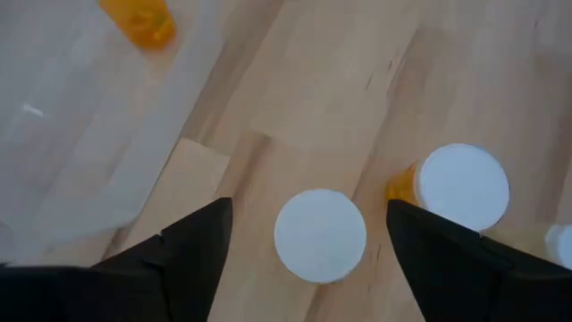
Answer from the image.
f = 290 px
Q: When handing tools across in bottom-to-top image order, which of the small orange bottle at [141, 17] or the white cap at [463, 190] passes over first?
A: the white cap
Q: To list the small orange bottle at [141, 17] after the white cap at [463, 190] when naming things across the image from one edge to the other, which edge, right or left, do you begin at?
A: right
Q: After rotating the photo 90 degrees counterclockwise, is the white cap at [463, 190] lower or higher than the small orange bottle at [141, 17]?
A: higher
